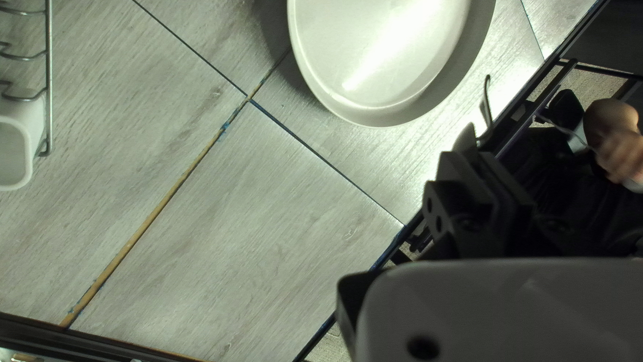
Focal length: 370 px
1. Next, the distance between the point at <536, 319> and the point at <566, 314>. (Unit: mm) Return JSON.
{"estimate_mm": 6}
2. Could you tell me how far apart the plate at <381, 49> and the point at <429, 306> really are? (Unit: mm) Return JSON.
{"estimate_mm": 367}
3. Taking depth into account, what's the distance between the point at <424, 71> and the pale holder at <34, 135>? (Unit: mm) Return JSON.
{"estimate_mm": 379}
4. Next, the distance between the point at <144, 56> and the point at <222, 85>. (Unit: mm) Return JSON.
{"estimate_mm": 68}
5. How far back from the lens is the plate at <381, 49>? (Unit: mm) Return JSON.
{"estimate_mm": 397}
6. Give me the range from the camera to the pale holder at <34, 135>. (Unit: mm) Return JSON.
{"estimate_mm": 214}
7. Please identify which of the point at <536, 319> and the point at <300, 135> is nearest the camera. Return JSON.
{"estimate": "point at <536, 319>"}
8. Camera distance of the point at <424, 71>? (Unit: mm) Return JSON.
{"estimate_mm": 436}
